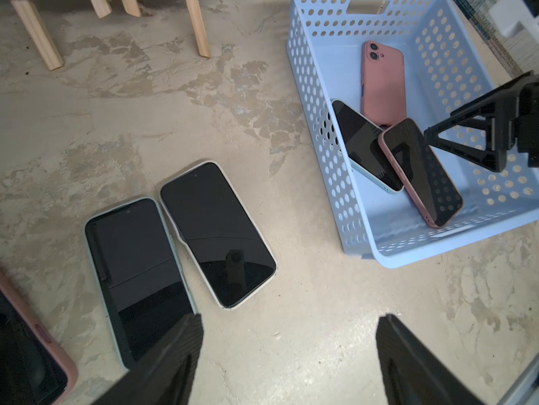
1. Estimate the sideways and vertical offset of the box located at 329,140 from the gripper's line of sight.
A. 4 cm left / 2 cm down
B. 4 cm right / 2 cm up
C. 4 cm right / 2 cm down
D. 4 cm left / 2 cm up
B
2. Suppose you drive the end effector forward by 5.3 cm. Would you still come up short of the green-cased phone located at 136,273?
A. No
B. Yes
B
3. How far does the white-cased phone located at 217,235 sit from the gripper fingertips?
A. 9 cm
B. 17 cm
B
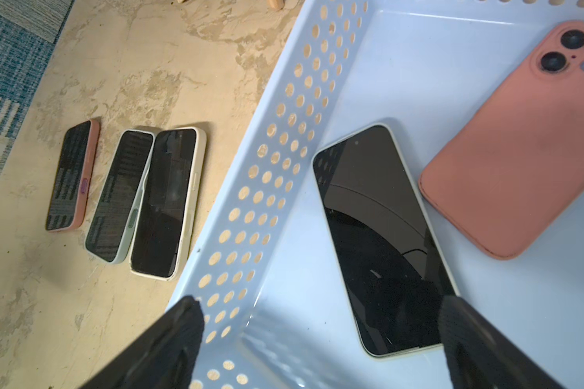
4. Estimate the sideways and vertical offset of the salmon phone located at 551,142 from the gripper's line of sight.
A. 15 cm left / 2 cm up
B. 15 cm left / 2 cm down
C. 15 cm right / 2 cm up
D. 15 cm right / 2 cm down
C
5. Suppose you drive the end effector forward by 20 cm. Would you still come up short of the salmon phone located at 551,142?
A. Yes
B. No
B
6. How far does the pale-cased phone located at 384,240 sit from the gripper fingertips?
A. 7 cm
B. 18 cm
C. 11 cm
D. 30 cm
C
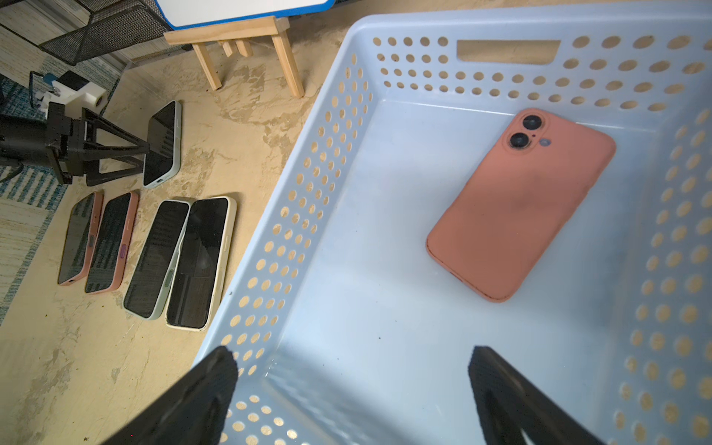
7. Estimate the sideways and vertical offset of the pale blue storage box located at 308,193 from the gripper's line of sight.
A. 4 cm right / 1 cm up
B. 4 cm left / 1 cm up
B
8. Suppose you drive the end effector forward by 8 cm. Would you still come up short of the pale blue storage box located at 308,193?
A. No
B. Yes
B
